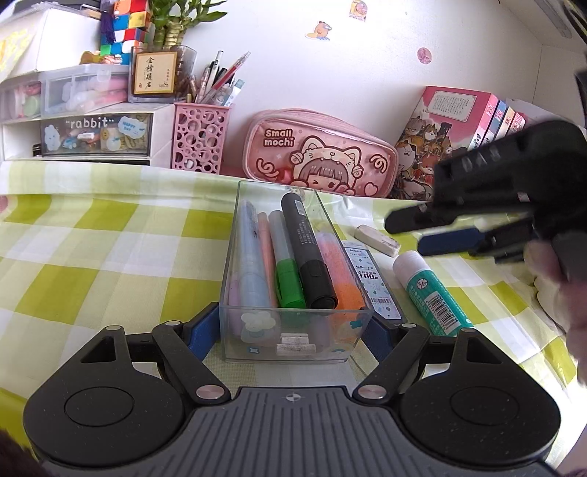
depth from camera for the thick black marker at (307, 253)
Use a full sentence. From the lens, the thick black marker at (307, 253) is about 177 millimeters away.
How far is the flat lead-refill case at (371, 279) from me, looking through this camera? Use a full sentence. From the viewpoint of this photo, the flat lead-refill case at (371, 279) is 223 millimeters away.
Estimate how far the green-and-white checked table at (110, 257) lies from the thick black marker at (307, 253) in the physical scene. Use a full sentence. The estimated distance from the green-and-white checked table at (110, 257) to the thick black marker at (307, 253) is 151 millimeters.
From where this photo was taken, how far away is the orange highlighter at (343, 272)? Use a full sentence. From the viewpoint of this photo, the orange highlighter at (343, 272) is 160 millimeters away.
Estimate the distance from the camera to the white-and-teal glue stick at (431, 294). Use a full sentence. In this image, the depth of the white-and-teal glue stick at (431, 294) is roughly 197 millimeters.
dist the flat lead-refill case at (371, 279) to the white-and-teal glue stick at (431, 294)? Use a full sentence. The 3D distance between the flat lead-refill case at (371, 279) and the white-and-teal glue stick at (431, 294) comes to 53 millimeters.
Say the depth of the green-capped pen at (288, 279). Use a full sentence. The range from the camera to the green-capped pen at (288, 279) is 162 millimeters.
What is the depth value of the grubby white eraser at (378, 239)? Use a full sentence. Measured from the camera, the grubby white eraser at (378, 239) is 283 millimeters away.
